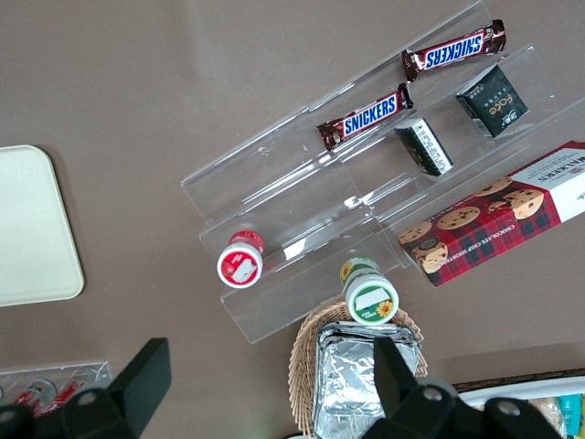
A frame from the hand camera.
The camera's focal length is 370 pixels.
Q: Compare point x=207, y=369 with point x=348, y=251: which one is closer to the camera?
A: Pretty sure it's point x=348, y=251.
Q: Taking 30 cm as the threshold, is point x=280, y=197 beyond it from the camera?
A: Yep.
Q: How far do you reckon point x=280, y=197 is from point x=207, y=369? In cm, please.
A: Looks like 33.7 cm.
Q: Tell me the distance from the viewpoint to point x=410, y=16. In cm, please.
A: 51.8 cm or so.
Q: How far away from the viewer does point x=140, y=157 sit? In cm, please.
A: It's about 55.1 cm away.
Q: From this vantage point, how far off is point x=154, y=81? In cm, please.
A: Approximately 52.9 cm.
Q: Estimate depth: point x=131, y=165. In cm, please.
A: Close to 55.4 cm.
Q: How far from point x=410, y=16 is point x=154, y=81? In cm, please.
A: Roughly 37.8 cm in a straight line.
